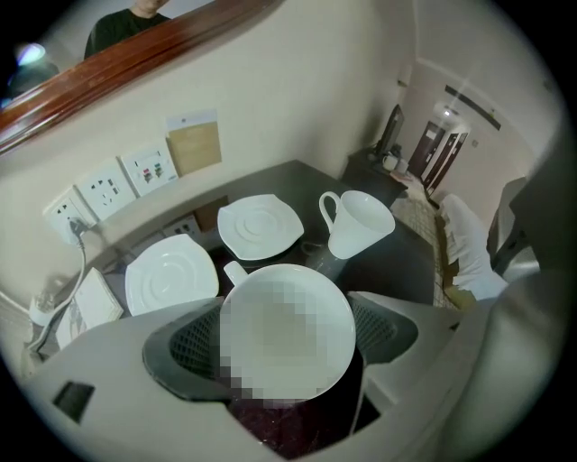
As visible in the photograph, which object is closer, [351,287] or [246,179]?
[351,287]

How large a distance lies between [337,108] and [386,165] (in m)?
0.635

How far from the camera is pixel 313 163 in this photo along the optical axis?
0.614m

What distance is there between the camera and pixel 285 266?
90mm

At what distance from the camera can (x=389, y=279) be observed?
21.1 centimetres

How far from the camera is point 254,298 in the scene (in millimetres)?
82

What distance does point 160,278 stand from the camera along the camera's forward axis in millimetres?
147

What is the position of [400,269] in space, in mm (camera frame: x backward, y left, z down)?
(-227, -241, 84)

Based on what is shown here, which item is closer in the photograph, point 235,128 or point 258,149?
point 235,128

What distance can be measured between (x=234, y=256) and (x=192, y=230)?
10.3 cm

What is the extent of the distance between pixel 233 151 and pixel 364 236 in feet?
1.094

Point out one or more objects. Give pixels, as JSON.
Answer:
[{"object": "cup", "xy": [286, 316]}]

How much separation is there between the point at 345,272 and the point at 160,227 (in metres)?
0.358

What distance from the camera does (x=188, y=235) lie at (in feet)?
0.706

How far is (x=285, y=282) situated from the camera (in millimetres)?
92

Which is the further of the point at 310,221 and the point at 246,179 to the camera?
the point at 246,179

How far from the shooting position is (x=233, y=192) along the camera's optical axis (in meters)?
0.310

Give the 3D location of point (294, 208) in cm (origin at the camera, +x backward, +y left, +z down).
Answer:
(-29.3, -2.1, -4.4)
